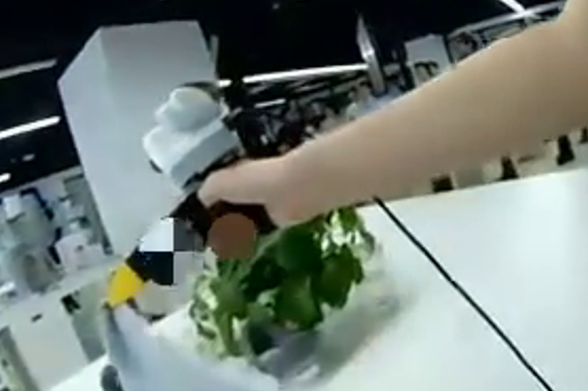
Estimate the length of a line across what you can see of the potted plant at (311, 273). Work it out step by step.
True size ~ 39.5 cm
Edge pixels: (197, 331), (373, 243)
Size in pixels = sqrt((373 - 197)**2 + (331 - 243)**2) = 197 px
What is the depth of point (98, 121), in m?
3.552
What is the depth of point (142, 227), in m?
3.604
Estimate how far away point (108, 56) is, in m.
3.209
